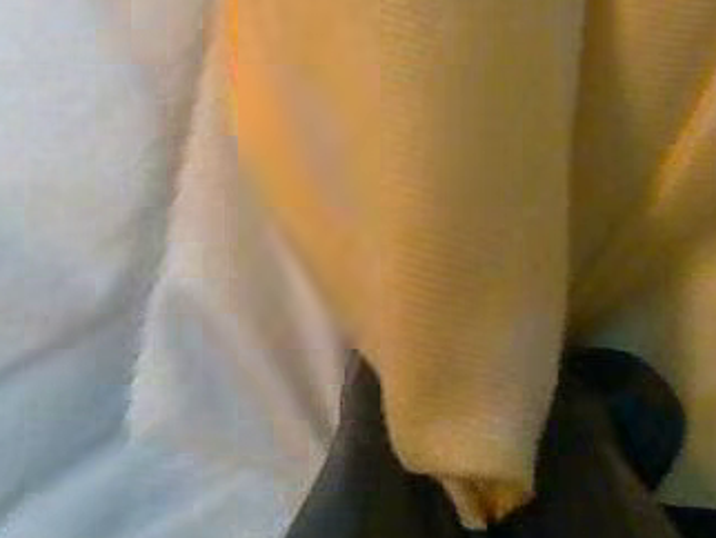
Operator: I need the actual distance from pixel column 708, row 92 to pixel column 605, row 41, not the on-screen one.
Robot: about 1.1 cm
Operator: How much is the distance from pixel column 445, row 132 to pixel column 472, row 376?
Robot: about 1.7 cm
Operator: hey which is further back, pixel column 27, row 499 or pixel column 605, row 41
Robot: pixel column 27, row 499
